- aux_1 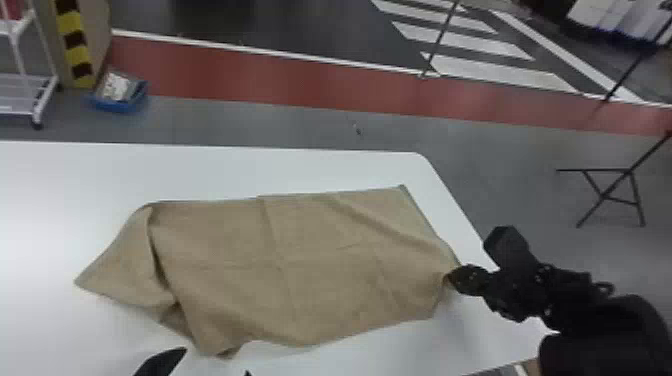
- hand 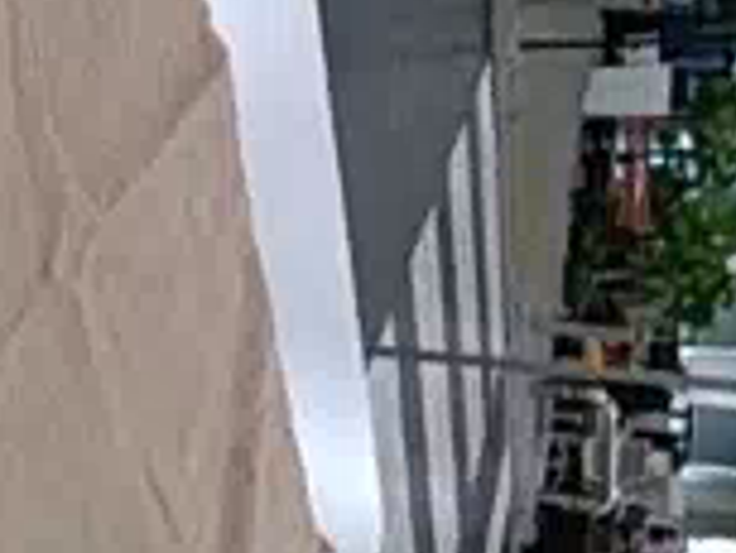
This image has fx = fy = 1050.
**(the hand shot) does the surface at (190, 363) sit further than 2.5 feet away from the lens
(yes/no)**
No

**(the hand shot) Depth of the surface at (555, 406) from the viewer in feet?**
~30.8 feet

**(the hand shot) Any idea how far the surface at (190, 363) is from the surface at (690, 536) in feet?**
~30.0 feet

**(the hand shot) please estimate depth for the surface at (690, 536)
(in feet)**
~29.8 feet

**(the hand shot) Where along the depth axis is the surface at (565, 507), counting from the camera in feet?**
~30.0 feet

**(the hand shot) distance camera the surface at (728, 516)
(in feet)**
~29.9 feet

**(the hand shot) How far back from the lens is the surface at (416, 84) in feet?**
~15.9 feet

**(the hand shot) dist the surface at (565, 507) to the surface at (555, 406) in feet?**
~2.7 feet

